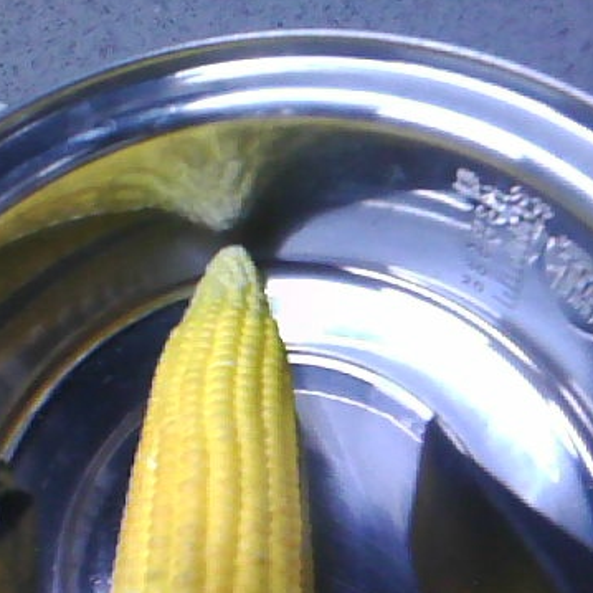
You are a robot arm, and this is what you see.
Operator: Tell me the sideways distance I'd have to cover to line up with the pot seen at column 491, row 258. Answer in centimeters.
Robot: 7.6cm to the right
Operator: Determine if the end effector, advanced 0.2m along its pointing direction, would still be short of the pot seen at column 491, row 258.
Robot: No
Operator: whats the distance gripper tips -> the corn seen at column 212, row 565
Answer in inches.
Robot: 3.0in
